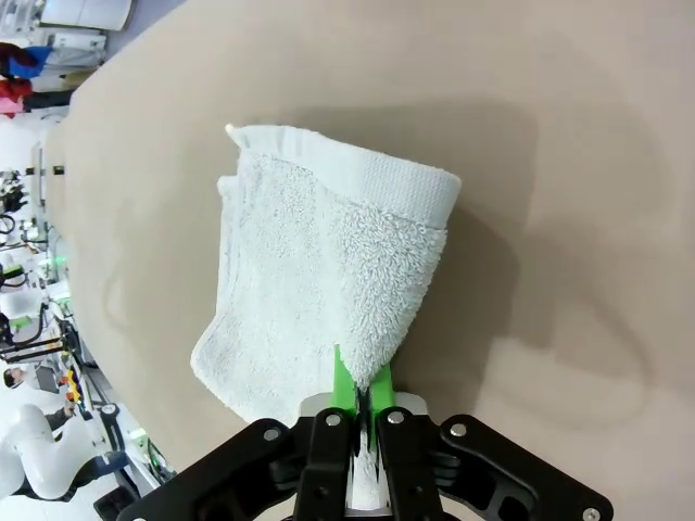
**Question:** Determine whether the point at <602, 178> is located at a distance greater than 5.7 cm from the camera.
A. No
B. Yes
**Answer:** B

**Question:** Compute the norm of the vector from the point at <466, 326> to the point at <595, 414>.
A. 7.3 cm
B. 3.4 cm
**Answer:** A

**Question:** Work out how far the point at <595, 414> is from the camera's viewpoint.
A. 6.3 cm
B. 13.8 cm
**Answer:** B

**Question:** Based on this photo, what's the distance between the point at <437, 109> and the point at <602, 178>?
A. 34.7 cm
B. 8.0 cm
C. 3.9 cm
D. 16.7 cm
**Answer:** B

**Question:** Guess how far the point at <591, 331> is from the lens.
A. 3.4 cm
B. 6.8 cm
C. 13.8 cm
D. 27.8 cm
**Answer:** C

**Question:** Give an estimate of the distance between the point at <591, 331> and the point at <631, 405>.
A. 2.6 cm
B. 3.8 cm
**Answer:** B

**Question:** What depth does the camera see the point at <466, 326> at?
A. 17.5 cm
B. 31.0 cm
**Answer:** A

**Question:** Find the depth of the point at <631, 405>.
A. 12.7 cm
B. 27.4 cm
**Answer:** A

